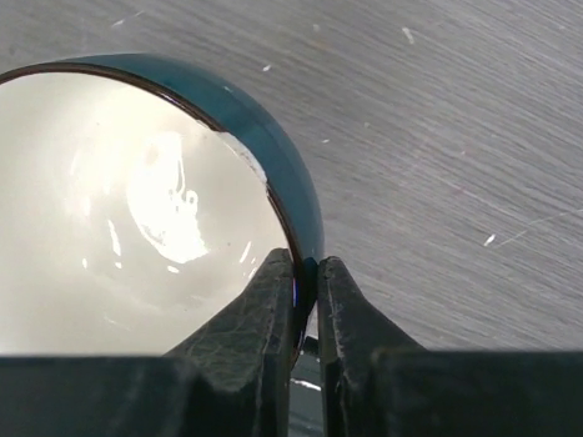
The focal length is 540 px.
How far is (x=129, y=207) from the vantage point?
180 mm

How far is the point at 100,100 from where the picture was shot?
15.9 cm

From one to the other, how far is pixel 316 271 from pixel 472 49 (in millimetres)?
201

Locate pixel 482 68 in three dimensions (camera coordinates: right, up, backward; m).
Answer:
(0.103, 0.081, -0.283)

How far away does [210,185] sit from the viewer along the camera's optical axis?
176mm

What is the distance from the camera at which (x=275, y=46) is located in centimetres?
27.9

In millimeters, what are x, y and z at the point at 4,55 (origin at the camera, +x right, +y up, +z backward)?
(-146, 83, -278)

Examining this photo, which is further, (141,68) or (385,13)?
(385,13)

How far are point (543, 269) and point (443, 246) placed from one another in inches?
2.47

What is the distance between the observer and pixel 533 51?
0.282 metres

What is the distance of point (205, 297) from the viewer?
18.4cm

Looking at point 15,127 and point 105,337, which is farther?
point 105,337

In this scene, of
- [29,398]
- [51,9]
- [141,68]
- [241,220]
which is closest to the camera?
[29,398]

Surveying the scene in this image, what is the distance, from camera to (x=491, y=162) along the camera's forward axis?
29.6cm

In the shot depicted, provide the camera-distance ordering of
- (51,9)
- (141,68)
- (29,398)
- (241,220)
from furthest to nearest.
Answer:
(51,9)
(241,220)
(141,68)
(29,398)

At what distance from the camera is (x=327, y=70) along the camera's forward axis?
0.927ft

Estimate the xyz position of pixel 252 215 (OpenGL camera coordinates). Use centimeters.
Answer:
(-1.2, 0.1, -17.3)

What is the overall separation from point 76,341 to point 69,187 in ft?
0.164

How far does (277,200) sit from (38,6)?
0.219 m

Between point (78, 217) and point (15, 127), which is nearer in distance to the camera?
point (15, 127)

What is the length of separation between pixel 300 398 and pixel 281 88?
0.183 metres

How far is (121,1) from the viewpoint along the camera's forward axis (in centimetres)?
27.3

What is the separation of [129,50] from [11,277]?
0.150m
